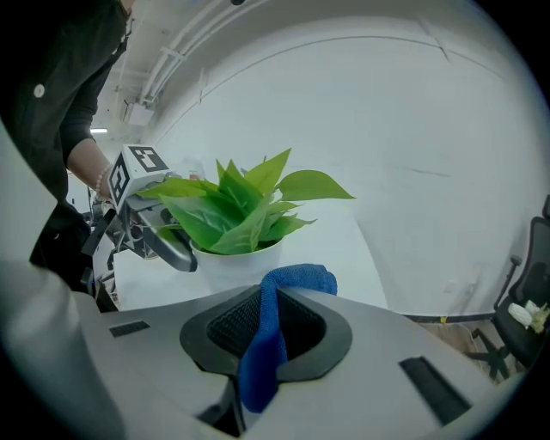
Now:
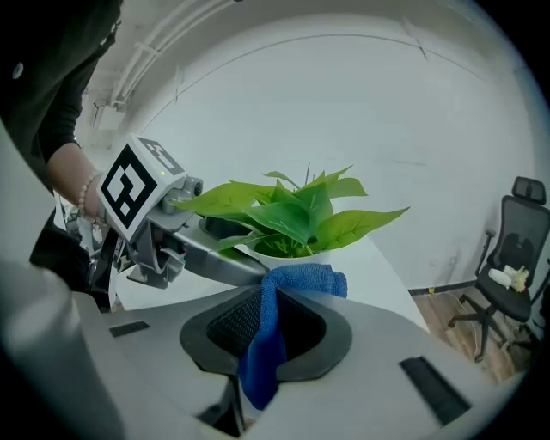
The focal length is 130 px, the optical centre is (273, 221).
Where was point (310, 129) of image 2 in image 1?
[325, 133]
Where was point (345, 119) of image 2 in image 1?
[362, 123]
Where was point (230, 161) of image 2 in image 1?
[246, 163]
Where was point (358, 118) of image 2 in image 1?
[376, 122]
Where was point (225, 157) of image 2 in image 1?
[241, 159]
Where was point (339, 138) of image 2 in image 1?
[354, 143]
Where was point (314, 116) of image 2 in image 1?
[330, 120]
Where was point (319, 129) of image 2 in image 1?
[334, 133]
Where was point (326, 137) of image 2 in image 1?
[341, 142]
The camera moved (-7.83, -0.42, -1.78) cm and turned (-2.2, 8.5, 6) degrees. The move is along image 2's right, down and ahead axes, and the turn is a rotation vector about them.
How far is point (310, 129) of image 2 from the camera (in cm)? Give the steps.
Same point in image 1: (325, 133)
Lens distortion: too large to triangulate
Depth ~ 69.8 cm
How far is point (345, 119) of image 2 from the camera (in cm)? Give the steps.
Same point in image 1: (362, 123)
Lens distortion: too large to triangulate
Depth ~ 60.5 cm
